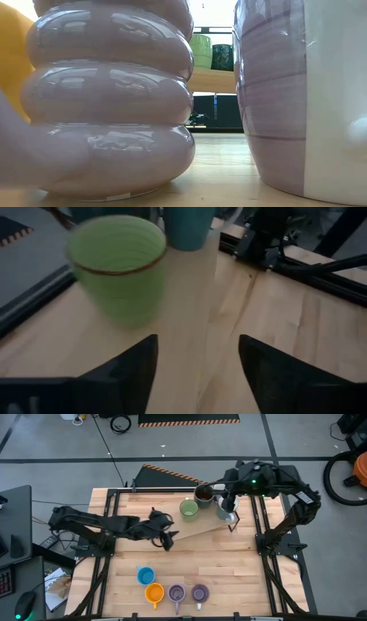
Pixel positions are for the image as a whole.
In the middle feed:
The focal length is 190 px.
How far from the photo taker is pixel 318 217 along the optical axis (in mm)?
2433

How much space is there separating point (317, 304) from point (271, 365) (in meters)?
0.52

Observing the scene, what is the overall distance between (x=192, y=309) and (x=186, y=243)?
130 mm

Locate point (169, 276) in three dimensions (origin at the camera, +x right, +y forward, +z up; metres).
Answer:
(-0.024, 0.282, 0.054)

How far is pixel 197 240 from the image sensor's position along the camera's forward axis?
0.31 m

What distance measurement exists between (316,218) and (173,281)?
9.997 feet

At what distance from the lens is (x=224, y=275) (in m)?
0.52

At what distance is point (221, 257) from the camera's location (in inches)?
22.07

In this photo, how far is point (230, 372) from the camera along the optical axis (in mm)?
358

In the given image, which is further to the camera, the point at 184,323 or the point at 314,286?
the point at 314,286

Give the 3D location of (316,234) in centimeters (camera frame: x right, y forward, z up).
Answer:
(172.4, 240.5, 101.8)

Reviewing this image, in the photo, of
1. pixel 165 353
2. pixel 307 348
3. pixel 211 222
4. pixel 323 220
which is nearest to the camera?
pixel 165 353

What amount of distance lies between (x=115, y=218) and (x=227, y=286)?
1.196 feet

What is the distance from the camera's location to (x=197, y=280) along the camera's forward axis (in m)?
0.28

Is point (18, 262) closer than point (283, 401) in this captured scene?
No

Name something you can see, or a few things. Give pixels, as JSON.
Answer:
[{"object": "green mug", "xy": [117, 264]}]

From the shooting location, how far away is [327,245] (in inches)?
57.42

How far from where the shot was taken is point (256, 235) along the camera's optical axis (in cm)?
50.6
